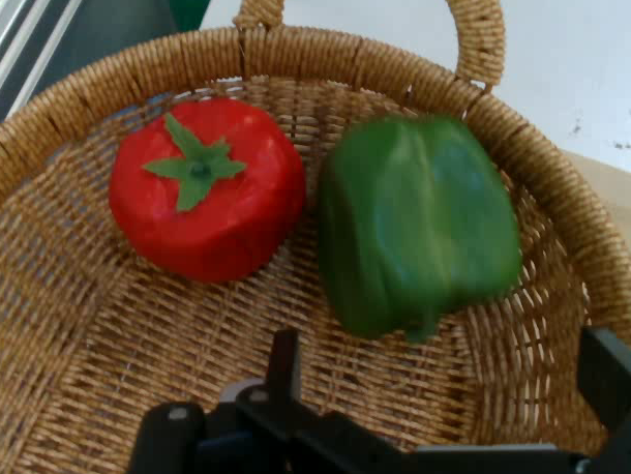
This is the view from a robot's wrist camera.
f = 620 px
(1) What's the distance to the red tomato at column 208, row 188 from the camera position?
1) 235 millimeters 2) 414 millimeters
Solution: 1) 235 millimeters
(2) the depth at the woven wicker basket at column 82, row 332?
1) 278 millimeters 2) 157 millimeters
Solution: 1) 278 millimeters
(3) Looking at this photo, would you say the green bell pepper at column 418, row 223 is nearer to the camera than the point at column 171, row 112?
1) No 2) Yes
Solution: 2) Yes
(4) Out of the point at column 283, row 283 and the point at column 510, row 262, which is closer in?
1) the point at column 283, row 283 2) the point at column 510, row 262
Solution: 2) the point at column 510, row 262
